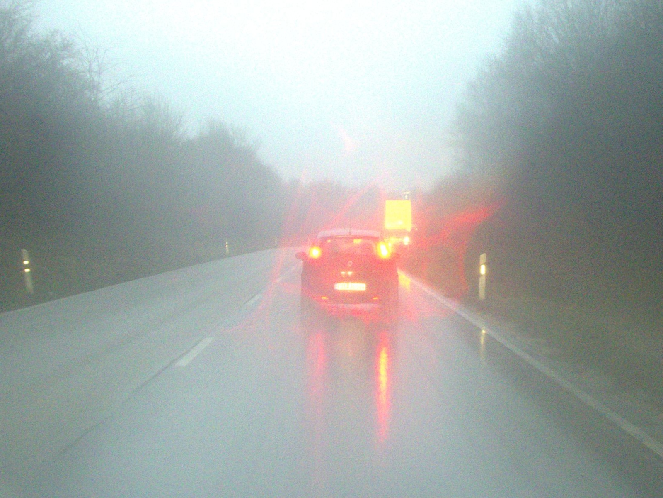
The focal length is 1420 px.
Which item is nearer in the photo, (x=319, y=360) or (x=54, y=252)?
(x=319, y=360)

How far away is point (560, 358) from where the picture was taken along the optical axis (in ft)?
54.3

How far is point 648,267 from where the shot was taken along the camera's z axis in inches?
1588

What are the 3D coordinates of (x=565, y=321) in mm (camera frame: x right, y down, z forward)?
(3596, 1097, 21782)

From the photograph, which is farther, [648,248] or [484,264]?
[648,248]

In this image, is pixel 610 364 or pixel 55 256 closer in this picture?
pixel 610 364

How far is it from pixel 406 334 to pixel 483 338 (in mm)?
6166

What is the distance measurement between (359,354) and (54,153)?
30.8 meters

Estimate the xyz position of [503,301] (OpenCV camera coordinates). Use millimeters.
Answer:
(3515, 1077, 29042)

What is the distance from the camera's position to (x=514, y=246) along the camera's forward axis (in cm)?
2899

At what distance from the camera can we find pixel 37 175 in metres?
47.4

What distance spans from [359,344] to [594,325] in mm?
4292

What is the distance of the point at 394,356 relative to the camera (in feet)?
75.5

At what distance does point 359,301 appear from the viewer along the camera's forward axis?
75.5 ft

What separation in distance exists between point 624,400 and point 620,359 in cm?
378

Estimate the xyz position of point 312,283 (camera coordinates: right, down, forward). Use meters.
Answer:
(-0.31, 0.55, 23.02)

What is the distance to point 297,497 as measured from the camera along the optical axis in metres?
7.81

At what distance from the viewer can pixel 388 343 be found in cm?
2313

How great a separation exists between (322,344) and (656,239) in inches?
775

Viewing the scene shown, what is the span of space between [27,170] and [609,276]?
60.0 feet

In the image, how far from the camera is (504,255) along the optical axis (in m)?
29.0

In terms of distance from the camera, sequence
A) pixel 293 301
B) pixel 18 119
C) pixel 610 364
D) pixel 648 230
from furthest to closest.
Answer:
pixel 18 119 → pixel 648 230 → pixel 293 301 → pixel 610 364

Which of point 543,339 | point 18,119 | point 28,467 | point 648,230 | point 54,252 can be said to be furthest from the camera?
point 18,119
